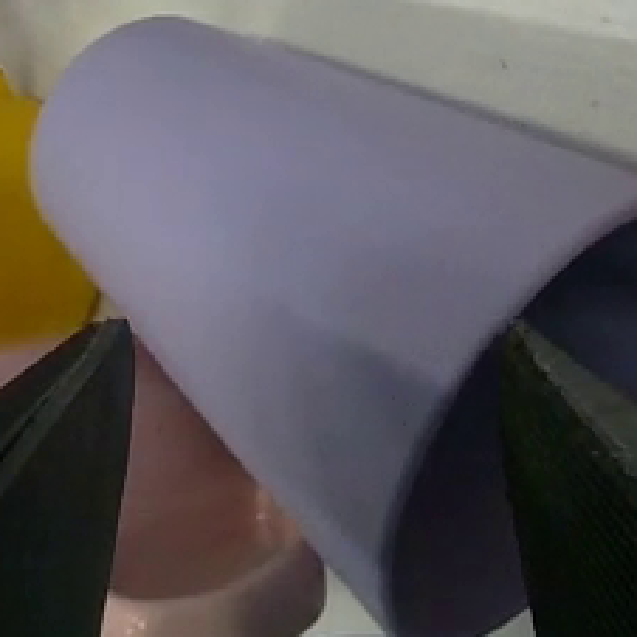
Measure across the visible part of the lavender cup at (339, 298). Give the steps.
Real size ≈ 7.6 cm
Edge pixels: (204, 415), (534, 133)
Apparent size = √((534 − 204)² + (415 − 133)²) = 434 px
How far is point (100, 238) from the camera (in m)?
0.225
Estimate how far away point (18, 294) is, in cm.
28.3
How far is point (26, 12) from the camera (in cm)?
33.1
